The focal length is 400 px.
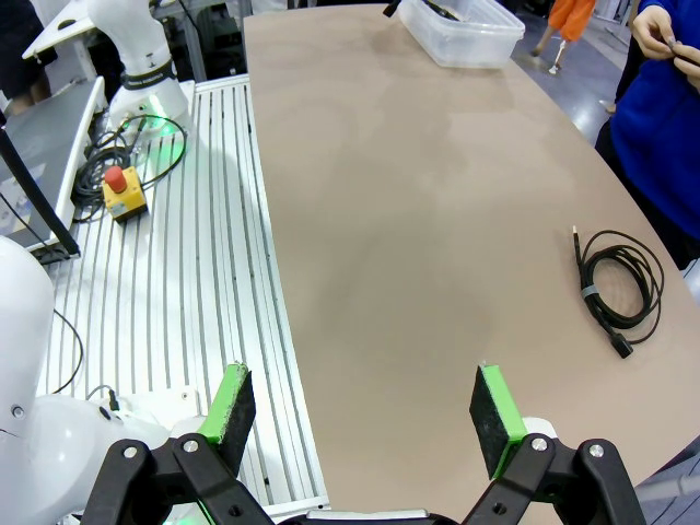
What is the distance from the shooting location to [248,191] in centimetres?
72.3

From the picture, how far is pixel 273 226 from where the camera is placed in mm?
495

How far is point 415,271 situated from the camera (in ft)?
1.527

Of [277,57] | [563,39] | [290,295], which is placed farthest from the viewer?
[563,39]

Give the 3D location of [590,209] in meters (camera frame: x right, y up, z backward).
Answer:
(0.372, 0.096, -0.536)

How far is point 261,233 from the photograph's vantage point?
66.9 cm

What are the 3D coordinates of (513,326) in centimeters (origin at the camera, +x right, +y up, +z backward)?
(18.7, -6.4, -42.9)

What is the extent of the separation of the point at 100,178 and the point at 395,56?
27.46 inches

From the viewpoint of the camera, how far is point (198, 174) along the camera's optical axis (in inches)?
29.59

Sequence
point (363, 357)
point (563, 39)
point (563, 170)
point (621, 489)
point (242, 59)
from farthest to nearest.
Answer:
point (563, 39) → point (242, 59) → point (563, 170) → point (363, 357) → point (621, 489)

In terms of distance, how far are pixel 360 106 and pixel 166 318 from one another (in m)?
0.477

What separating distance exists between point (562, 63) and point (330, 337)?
3293mm

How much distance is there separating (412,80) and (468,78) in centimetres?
12.4

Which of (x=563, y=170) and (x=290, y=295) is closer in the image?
(x=290, y=295)

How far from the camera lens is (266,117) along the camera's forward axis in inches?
24.37

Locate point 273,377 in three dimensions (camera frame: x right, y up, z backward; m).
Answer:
(-0.110, -0.151, -0.538)

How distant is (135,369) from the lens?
1.744 feet

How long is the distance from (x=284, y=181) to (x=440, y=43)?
17.53 inches

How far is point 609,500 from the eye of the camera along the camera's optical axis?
0.069 meters

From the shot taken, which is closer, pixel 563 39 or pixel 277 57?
pixel 277 57

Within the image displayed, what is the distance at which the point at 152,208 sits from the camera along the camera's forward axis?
0.702 meters

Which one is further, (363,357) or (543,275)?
(543,275)

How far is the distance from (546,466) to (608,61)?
414.5 centimetres
